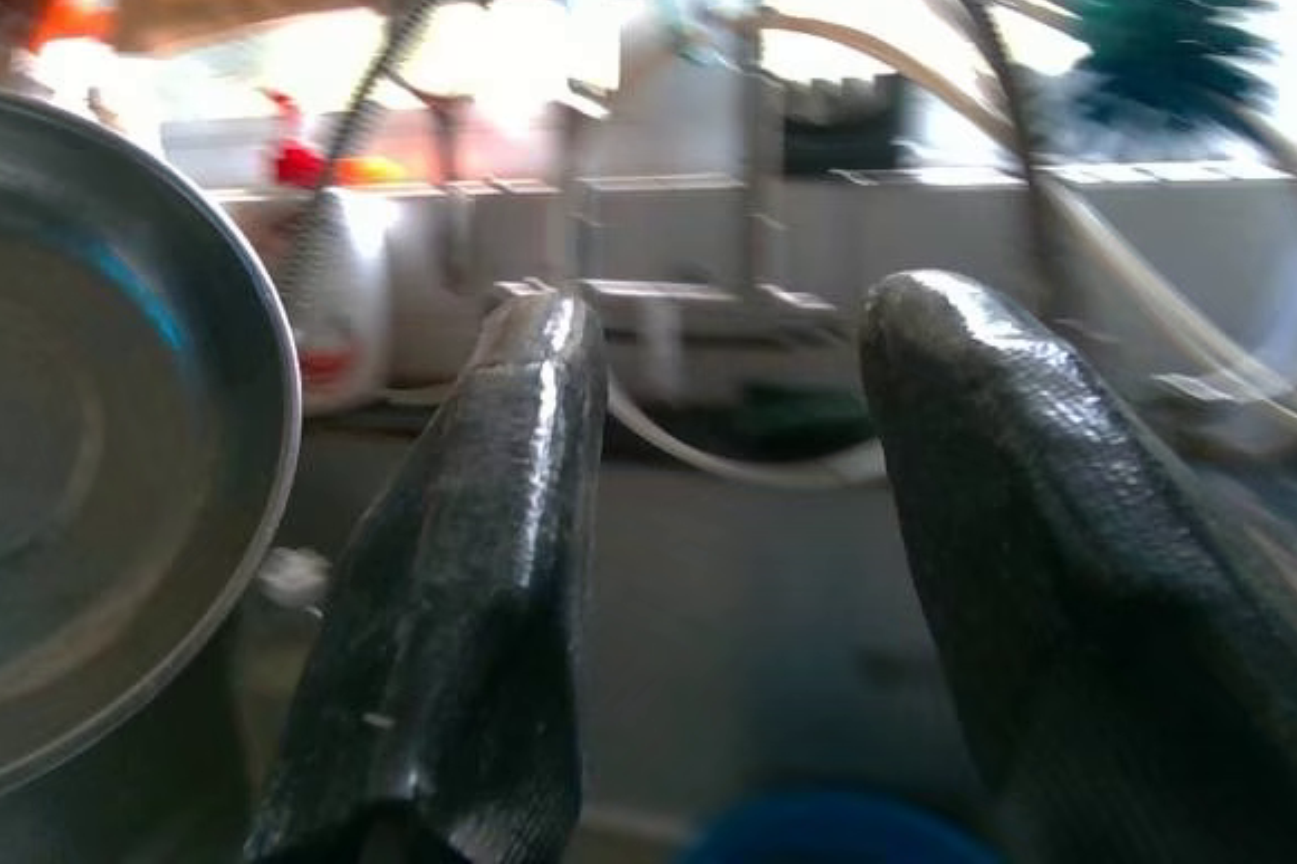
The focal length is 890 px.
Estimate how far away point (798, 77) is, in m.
0.462
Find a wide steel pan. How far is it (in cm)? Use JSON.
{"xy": [92, 373], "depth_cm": 24.4}
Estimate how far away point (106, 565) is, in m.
0.228
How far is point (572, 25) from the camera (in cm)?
45.4
